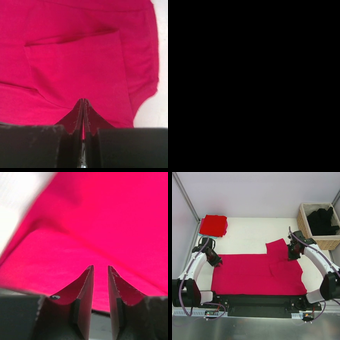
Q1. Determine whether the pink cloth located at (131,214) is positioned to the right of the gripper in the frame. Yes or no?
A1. Yes.

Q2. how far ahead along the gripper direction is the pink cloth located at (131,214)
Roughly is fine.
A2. 8 centimetres.

